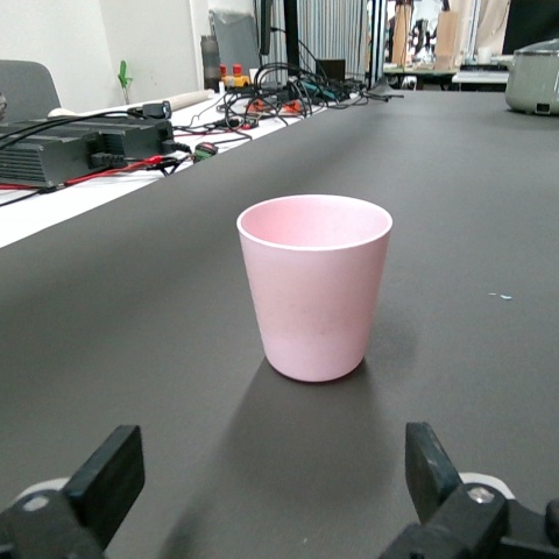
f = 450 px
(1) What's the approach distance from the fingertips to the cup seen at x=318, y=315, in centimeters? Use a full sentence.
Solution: The forward distance from the fingertips along the gripper's axis to the cup seen at x=318, y=315 is 4.9 centimeters.
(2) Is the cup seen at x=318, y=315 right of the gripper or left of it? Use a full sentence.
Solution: To bring the tool in line with the cup seen at x=318, y=315, nudge it right.
